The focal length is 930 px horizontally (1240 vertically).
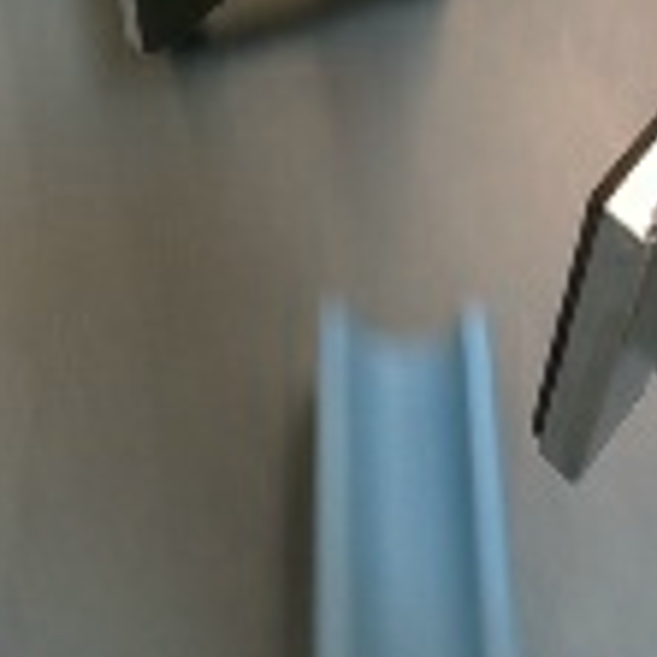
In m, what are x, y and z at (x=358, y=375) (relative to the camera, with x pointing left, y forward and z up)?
(-0.007, 0.209, -0.008)

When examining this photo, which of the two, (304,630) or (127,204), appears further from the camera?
(127,204)

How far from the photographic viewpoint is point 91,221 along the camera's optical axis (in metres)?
0.245

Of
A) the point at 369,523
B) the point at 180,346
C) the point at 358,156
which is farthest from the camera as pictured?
the point at 358,156

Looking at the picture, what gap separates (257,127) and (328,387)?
0.266 ft

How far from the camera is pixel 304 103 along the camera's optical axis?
0.865 ft

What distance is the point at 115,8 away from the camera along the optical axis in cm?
27.8

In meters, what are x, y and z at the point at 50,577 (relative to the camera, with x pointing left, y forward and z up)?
(0.062, 0.204, -0.042)

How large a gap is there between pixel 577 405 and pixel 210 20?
0.557 feet

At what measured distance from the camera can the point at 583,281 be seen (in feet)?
0.389

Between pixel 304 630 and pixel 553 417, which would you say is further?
pixel 304 630

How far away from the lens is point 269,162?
10.02 inches

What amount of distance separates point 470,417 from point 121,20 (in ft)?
0.479

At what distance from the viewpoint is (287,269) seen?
0.240 m

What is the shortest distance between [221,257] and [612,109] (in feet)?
0.381

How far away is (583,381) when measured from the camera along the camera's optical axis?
12.8 cm

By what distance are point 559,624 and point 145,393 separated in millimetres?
104

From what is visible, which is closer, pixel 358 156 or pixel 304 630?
pixel 304 630

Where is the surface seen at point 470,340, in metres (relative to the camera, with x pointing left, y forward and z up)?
(-0.031, 0.205, -0.002)

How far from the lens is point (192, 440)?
219mm

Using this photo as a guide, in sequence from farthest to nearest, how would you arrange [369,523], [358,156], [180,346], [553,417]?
[358,156]
[180,346]
[369,523]
[553,417]

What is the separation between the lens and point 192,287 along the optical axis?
237mm

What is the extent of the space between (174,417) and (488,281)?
84 millimetres
